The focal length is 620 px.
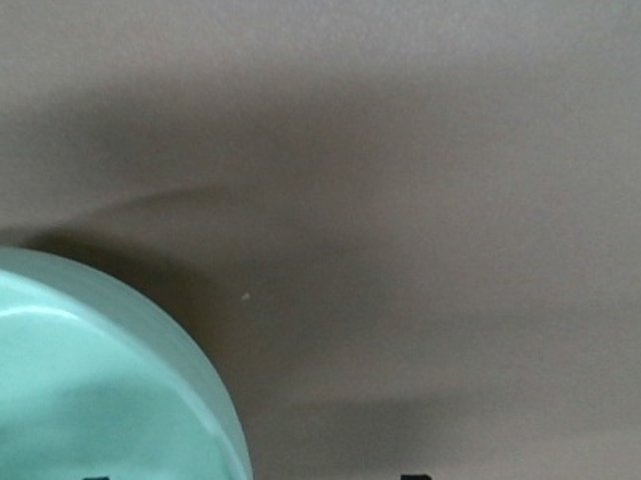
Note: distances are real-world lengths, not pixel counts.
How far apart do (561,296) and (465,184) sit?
43 millimetres

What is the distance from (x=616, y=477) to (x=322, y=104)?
0.483 ft

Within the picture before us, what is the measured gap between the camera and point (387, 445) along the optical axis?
0.191m

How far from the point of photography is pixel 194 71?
0.157 m

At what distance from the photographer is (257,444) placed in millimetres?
193

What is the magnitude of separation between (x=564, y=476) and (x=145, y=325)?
13.9 cm

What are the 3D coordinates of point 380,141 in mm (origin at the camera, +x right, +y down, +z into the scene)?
(15, -25, 162)

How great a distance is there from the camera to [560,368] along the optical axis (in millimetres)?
182

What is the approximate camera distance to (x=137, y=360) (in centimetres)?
17.9

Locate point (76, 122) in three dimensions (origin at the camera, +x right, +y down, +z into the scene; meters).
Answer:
(-0.064, -0.031, 0.161)

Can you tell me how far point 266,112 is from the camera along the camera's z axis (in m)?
0.160

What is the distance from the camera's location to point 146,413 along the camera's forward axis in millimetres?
184

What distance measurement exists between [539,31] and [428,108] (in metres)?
0.031

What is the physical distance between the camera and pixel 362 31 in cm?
15.3

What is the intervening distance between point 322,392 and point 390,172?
70 millimetres

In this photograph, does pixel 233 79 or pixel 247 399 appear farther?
pixel 247 399

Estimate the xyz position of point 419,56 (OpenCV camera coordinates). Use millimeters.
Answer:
(24, -45, 155)

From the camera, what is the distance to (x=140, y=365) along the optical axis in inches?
7.07

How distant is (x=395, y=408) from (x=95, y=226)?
103 millimetres

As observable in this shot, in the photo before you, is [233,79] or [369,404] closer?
[233,79]
